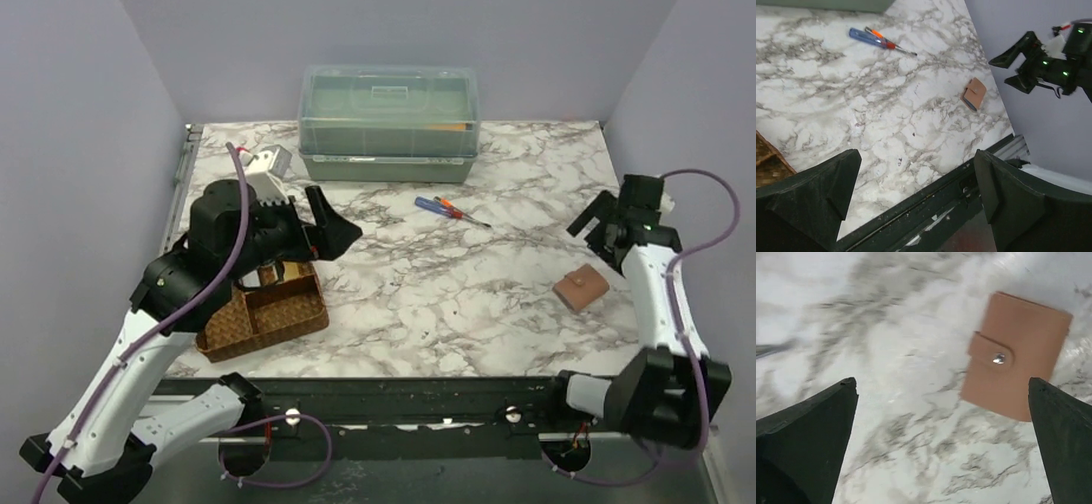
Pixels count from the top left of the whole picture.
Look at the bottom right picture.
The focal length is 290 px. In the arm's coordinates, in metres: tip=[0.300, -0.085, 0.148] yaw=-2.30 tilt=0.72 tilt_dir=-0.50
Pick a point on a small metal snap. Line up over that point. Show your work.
Small metal snap: pixel (999, 359)
Spot straight below the gripper: (974, 343)
Gap right in the picture ≈ 0.023 m
Gap up in the picture ≈ -0.014 m
Picture right, in the arm's axes = (cos(yaw), sin(yaw)) = (cos(-2.30), sin(-2.30)) = (-0.666, -0.746)
Picture up, in the arm's axes = (-sin(yaw), cos(yaw)) = (0.746, -0.666)
Move = gap right × picture right + gap up × picture up = 0.023 × (-0.666, -0.746) + (-0.014) × (0.746, -0.666) = (-0.026, -0.008) m
New position = tip + move = (0.300, -0.085) + (-0.026, -0.008) = (0.274, -0.093) m
Distance to move = √((-0.026)² + (-0.008)²) = 0.027 m
Lined up before the move (within 0.02 m)? 0.027 ≥ 0.02, so no
